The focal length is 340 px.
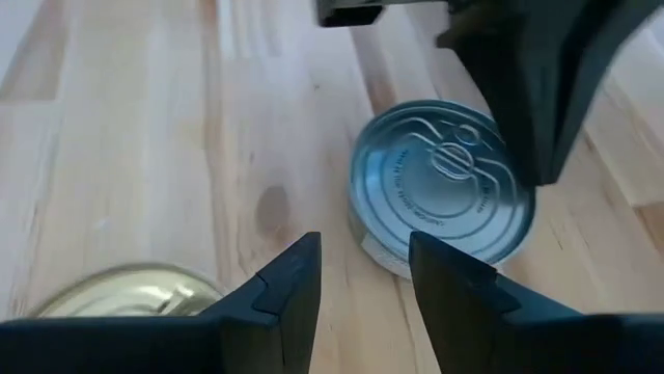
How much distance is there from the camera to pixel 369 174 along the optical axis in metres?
0.152

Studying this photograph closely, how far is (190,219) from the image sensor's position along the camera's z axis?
6.60 inches

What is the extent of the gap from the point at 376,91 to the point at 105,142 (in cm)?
15.8

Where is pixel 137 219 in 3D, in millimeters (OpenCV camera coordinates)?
(-100, 16, 166)

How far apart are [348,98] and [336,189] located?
63 mm

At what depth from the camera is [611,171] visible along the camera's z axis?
0.198m

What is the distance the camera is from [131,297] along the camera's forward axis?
113 mm

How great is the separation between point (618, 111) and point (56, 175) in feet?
1.101

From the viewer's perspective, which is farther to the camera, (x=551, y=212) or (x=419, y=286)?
(x=551, y=212)

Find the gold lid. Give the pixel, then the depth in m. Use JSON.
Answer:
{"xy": [126, 296], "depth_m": 0.113}

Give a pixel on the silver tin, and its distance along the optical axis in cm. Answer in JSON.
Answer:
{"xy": [441, 182], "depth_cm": 15.0}

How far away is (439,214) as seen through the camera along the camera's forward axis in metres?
0.145

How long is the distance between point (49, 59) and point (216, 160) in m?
0.130

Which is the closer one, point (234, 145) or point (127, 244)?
point (127, 244)

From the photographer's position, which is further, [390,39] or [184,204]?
[390,39]

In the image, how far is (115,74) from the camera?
20.3 cm

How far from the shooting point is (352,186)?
149mm

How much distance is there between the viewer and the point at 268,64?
0.215 meters

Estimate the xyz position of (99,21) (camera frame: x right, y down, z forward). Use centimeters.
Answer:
(-15.9, -11.0, 22.1)
